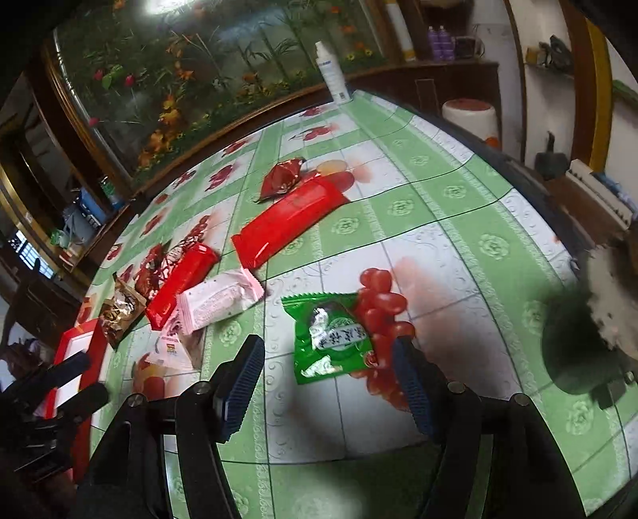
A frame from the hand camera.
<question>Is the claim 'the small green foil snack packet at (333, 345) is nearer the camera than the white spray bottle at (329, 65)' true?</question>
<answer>yes</answer>
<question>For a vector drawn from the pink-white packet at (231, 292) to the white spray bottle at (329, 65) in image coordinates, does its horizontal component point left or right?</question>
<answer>right</answer>
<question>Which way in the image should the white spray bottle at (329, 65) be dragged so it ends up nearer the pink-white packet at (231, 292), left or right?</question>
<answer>left</answer>
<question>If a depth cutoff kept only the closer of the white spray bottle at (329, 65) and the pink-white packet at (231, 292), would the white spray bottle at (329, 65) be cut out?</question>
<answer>yes</answer>
